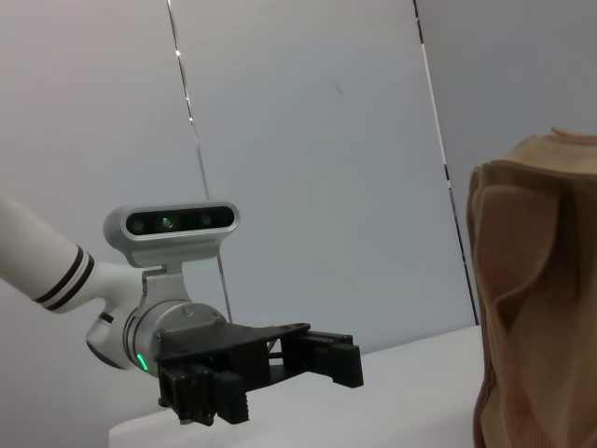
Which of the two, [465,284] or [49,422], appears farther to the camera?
[465,284]

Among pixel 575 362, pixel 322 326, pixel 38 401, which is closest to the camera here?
pixel 575 362

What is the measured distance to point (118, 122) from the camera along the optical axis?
2.697 feet

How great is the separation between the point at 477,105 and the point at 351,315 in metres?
0.384

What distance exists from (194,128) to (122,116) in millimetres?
103

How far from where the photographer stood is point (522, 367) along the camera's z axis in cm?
32.1

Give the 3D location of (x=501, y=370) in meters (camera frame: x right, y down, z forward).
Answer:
(0.111, 0.082, 0.322)

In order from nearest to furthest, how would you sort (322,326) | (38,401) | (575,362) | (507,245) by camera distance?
(575,362) → (507,245) → (38,401) → (322,326)

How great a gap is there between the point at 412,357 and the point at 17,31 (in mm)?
734

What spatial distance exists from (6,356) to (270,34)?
0.603 meters

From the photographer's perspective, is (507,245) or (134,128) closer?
(507,245)

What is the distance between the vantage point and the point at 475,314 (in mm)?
977

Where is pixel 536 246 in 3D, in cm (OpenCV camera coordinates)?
(13.2, 1.2, 32.4)

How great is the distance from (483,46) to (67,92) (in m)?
0.603

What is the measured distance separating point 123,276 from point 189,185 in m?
0.328

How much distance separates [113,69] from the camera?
823 millimetres

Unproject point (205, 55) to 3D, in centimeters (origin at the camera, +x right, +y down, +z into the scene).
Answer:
(-15.1, -25.8, 86.2)

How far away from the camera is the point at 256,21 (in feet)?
2.910

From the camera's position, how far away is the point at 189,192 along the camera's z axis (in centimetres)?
84.8

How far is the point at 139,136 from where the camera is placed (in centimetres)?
83.0

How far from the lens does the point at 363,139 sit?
0.931m

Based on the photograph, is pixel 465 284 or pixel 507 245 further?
pixel 465 284

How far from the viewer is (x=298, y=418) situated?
2.233 feet
